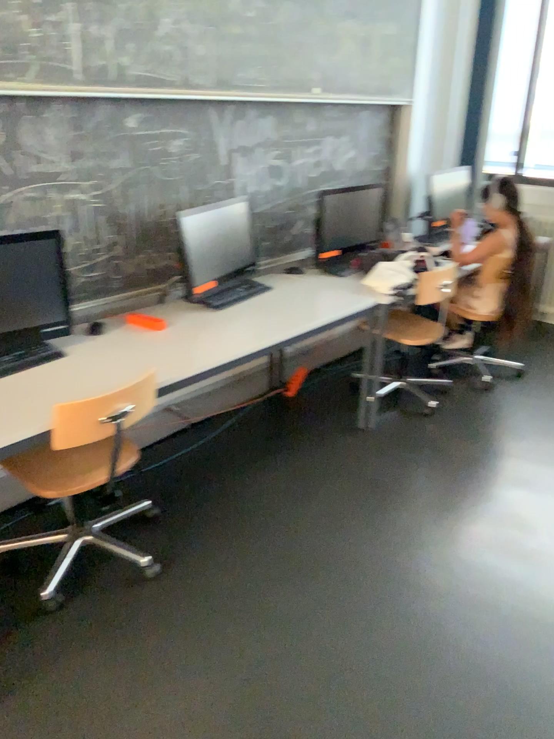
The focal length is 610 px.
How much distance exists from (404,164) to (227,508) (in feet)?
8.73

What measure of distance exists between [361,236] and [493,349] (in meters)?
1.27

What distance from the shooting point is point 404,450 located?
3098mm

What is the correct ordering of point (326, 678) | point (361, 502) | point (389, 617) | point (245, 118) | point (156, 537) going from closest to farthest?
1. point (326, 678)
2. point (389, 617)
3. point (156, 537)
4. point (361, 502)
5. point (245, 118)

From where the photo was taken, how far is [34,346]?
7.21 ft

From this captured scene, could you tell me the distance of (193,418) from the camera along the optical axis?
3359 millimetres

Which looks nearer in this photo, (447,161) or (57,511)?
(57,511)

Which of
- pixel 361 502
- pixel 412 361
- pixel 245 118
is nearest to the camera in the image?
pixel 361 502

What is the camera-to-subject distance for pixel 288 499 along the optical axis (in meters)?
2.69

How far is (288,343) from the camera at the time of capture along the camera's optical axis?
257 cm

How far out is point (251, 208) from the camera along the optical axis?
3250 mm

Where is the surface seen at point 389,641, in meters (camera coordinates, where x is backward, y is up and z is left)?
(-1.98, -0.90, -0.37)

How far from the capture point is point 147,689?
179 centimetres

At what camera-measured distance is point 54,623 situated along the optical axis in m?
2.02

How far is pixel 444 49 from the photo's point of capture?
4039mm

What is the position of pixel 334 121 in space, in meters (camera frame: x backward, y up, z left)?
(-3.56, 1.39, -0.34)

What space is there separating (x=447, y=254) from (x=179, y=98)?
66.6 inches

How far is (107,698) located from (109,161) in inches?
78.0

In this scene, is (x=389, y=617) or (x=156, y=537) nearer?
(x=389, y=617)

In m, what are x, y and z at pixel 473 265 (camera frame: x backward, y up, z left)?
(-3.46, 0.54, -1.11)

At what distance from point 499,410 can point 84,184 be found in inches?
98.5

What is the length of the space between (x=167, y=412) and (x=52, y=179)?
1.41m

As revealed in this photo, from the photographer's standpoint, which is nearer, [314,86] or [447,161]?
[314,86]
